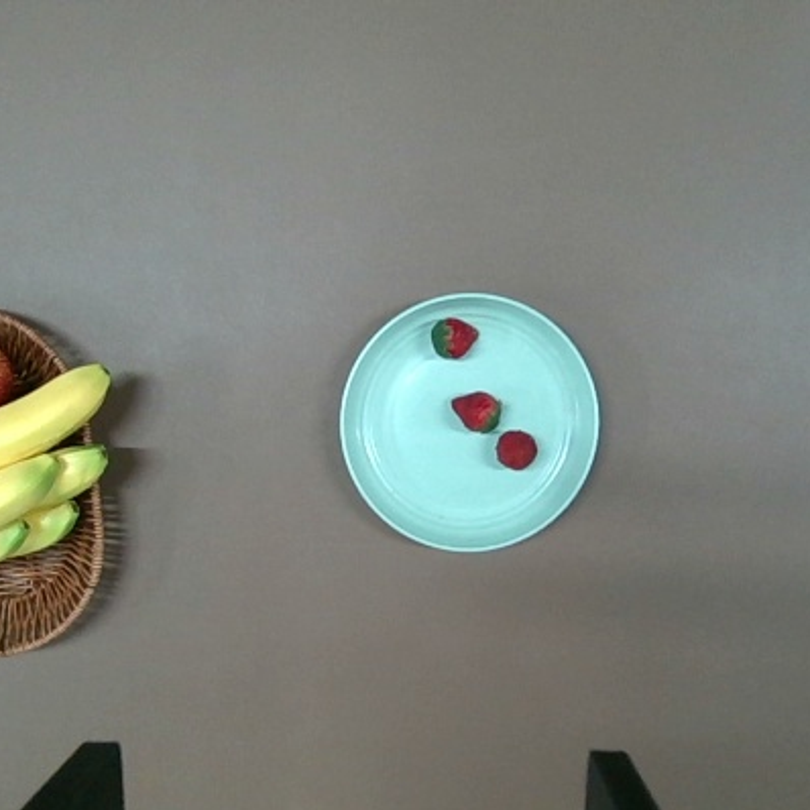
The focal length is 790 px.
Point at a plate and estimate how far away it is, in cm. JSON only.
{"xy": [428, 473], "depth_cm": 63.5}
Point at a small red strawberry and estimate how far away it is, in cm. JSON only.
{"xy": [477, 408], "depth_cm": 60.2}
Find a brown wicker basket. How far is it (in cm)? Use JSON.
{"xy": [7, 609], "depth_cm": 65.0}
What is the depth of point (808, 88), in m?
0.590
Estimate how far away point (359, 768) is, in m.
0.682
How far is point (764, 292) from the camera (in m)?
0.614
